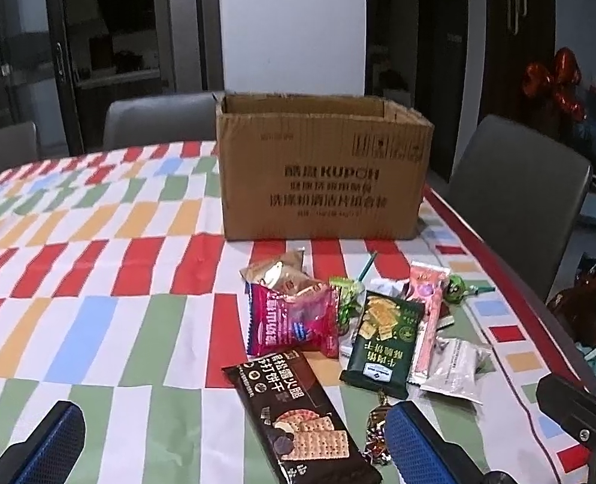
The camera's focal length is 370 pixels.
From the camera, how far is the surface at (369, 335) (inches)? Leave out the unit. 10.6
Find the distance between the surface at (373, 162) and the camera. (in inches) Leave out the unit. 15.2
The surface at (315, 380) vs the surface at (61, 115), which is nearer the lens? surface at (315, 380)
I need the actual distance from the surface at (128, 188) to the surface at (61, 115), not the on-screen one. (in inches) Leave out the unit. 52.2
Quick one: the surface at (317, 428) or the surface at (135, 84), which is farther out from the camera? surface at (135, 84)
